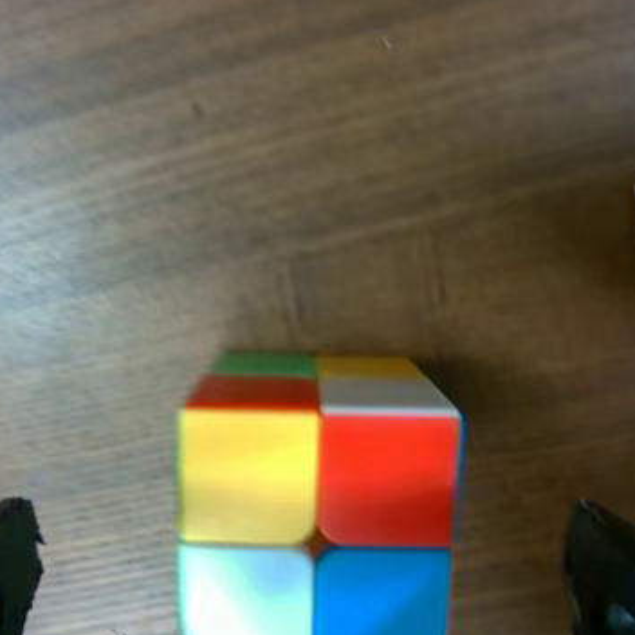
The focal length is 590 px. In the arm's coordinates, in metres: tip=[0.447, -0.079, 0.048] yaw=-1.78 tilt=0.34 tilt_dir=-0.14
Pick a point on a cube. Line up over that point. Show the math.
Cube: at (320, 473)
Where the gripper would land: (298, 502)
Offset right in the picture ~ 0.004 m
Offset up in the picture ~ 0.005 m
Picture right, in the arm's axes = (cos(yaw), sin(yaw)) = (cos(-1.78), sin(-1.78)) = (-0.208, -0.978)
Picture up, in the arm's axes = (-sin(yaw), cos(yaw)) = (0.978, -0.208)
Move = offset right * picture right + offset up * picture up = 0.004 * (-0.208, -0.978) + 0.005 * (0.978, -0.208) = (0.004, -0.005) m
New position = tip + move = (0.447, -0.079) + (0.004, -0.005) = (0.451, -0.084) m
Distance to move = sqrt(0.004**2 + (-0.005)**2) = 0.006 m
Lined up already (within 0.02 m)? 0.006 < 0.02, so yes
